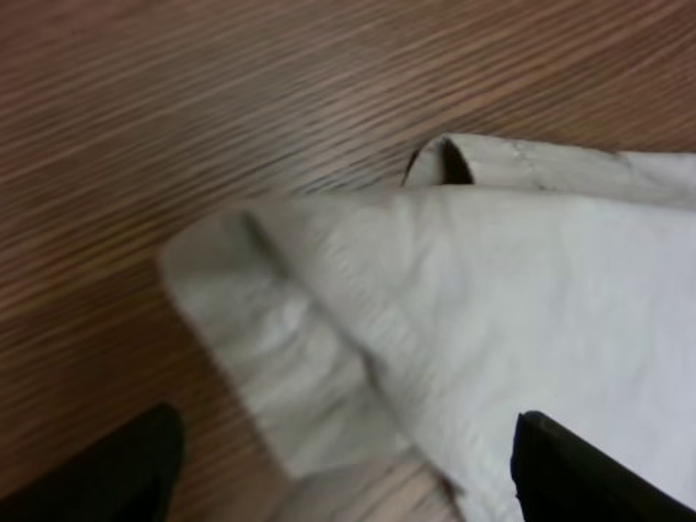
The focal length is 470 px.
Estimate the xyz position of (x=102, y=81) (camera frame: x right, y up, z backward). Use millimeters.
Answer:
(-87, 64, -167)

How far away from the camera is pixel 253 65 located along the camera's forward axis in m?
0.176

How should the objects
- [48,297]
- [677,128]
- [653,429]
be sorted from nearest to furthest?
[48,297] < [653,429] < [677,128]

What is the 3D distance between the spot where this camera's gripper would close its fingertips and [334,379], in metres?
0.083

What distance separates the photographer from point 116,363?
0.556ft

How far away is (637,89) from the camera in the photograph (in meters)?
0.205

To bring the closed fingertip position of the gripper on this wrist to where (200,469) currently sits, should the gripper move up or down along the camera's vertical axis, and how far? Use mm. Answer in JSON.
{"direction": "down", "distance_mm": 44}

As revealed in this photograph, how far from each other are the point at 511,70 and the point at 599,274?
0.297 ft

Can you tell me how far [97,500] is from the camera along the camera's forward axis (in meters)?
0.066

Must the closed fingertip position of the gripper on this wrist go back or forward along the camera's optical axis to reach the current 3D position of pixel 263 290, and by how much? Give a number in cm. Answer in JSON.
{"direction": "forward", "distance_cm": 7.8}

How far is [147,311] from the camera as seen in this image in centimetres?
17.1

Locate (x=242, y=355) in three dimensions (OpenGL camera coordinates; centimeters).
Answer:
(-3.9, -3.5, -17.5)

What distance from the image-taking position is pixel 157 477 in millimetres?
85

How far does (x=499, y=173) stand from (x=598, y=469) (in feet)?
0.399

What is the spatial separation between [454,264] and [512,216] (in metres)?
0.027

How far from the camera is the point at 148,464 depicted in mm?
81

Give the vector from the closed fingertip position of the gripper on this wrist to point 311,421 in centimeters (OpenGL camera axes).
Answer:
(-1.4, -2.8, -8.8)

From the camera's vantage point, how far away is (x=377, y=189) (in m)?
0.185

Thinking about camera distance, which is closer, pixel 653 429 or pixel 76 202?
pixel 76 202

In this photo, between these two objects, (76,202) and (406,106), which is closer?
(76,202)

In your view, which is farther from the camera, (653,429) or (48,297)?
(653,429)

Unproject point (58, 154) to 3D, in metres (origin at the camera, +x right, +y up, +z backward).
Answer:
(-0.101, 0.037, -0.165)

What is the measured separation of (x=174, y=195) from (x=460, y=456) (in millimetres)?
142

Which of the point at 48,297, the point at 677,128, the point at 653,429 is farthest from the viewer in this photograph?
the point at 677,128

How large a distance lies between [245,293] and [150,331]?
0.037 metres

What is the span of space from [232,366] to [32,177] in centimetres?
9.6

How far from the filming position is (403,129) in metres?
0.187
